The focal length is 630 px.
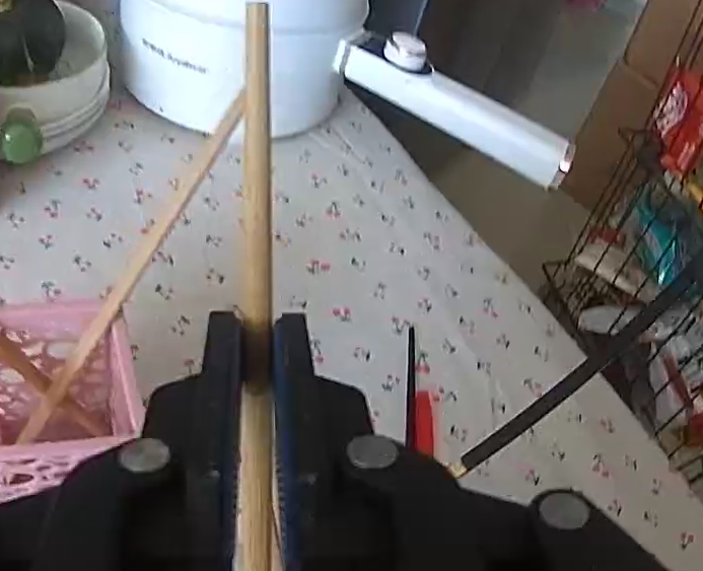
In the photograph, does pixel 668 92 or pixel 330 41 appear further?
pixel 668 92

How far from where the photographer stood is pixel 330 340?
42.0 centimetres

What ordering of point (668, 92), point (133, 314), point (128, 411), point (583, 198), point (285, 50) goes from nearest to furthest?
1. point (128, 411)
2. point (133, 314)
3. point (285, 50)
4. point (668, 92)
5. point (583, 198)

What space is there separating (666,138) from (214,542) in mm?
566

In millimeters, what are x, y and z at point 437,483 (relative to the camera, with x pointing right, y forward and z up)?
(12, 80, -26)

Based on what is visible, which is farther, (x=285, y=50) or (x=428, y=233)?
(x=428, y=233)

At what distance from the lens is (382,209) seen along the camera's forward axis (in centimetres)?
52.4

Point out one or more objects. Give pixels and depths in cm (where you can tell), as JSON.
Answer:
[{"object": "pink basket", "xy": [48, 401], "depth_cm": 26.7}, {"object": "bamboo chopstick", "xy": [254, 167]}, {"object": "bowl", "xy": [76, 75], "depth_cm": 40.1}]

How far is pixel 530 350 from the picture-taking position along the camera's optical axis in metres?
0.459

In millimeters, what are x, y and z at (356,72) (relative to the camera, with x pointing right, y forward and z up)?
(6, 492, 174)

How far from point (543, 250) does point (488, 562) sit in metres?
1.071

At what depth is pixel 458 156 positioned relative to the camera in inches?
46.12

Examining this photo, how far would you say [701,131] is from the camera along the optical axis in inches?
18.66

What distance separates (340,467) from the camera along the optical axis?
0.268ft

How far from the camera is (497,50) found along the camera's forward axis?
97.2 cm

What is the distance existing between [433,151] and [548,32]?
514 millimetres

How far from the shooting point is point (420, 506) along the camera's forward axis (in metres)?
0.075

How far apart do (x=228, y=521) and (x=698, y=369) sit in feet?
1.781
